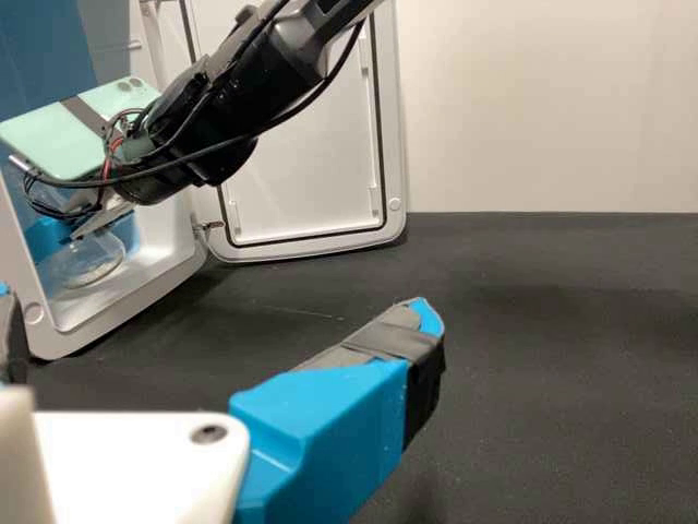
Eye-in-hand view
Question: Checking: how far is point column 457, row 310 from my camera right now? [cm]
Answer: ~48.0 cm

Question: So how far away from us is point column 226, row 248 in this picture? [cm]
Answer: ~64.4 cm

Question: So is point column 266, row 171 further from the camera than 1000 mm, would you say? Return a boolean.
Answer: false

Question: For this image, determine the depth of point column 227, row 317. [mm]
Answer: ~513 mm

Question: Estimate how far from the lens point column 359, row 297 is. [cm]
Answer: ~52.7 cm

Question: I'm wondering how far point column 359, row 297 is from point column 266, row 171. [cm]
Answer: ~21.7 cm

